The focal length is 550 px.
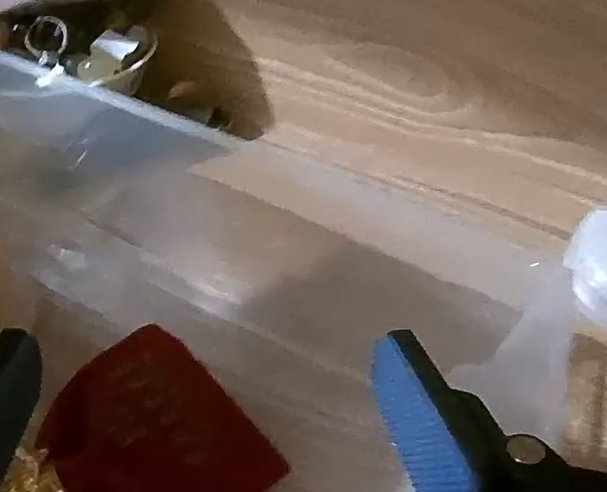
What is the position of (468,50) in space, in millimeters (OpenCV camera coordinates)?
(85, -94, 251)

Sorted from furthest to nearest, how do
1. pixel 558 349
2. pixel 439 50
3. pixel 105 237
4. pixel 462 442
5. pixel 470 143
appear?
1. pixel 470 143
2. pixel 439 50
3. pixel 105 237
4. pixel 558 349
5. pixel 462 442

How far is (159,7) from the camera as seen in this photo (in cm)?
27.8

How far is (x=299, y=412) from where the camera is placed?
0.640 ft

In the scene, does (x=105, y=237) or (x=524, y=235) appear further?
(x=524, y=235)

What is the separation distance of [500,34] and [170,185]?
17.2 cm

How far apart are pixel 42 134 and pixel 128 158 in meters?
0.047

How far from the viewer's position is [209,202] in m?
0.251

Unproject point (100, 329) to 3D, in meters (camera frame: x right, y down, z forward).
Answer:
(-0.078, 0.034, 0.201)

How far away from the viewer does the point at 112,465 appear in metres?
0.149

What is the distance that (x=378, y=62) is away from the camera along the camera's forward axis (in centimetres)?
27.0

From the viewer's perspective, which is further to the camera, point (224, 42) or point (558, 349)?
point (224, 42)

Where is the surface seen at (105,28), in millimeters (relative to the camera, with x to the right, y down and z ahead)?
(-97, -109, 245)

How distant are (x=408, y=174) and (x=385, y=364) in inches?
8.21

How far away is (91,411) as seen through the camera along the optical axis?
0.534 ft

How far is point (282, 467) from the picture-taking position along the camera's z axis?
169 millimetres

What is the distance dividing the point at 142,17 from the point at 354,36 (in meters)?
0.116

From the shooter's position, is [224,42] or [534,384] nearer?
[534,384]

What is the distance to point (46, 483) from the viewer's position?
0.134 m

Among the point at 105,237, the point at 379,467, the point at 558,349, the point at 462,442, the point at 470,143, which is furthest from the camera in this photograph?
the point at 470,143

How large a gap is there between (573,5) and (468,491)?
0.760 feet

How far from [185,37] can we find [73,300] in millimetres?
164

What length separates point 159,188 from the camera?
8.48 inches
